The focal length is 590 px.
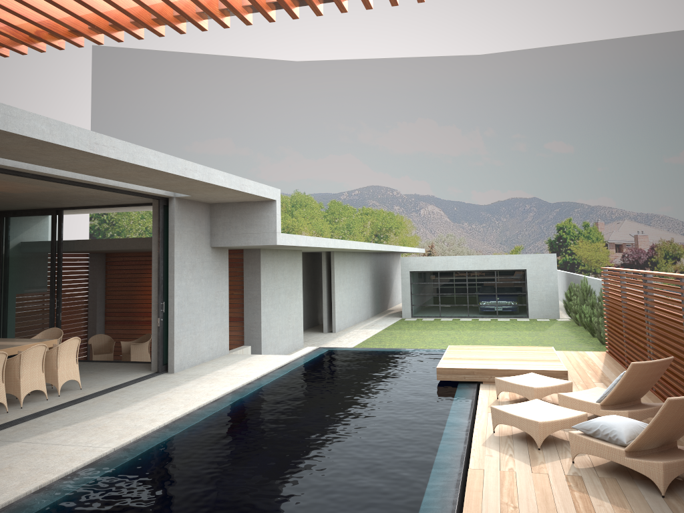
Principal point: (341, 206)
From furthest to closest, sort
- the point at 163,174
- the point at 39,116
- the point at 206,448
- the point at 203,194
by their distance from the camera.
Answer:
the point at 203,194 → the point at 163,174 → the point at 206,448 → the point at 39,116

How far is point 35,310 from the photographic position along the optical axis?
41.6ft

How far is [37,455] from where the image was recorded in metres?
6.30

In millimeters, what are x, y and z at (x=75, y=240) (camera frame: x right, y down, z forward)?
(-6023, 764, 13323)

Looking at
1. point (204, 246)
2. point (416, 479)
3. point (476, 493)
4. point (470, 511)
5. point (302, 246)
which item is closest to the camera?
point (470, 511)

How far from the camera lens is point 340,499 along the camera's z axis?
16.3ft

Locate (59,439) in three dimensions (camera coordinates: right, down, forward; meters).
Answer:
(-3.29, 2.71, 6.86)

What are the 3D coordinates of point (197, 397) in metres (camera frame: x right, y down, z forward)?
(-2.18, 2.87, 8.90)

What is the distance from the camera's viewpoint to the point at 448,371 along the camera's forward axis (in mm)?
9500

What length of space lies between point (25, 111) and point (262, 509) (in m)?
4.26

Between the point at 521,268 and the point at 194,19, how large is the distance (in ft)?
82.0

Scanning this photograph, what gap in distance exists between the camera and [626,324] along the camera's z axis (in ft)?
33.4

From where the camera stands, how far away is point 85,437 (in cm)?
695

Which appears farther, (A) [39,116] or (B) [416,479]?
(A) [39,116]

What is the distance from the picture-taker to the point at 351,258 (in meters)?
24.4

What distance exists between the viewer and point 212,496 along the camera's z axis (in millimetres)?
5106

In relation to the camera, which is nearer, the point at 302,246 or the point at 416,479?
the point at 416,479

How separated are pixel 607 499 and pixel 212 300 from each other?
29.7 ft

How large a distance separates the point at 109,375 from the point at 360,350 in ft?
17.3

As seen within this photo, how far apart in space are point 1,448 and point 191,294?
5.18 m

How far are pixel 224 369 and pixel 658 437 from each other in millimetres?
7872

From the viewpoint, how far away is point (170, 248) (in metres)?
11.1
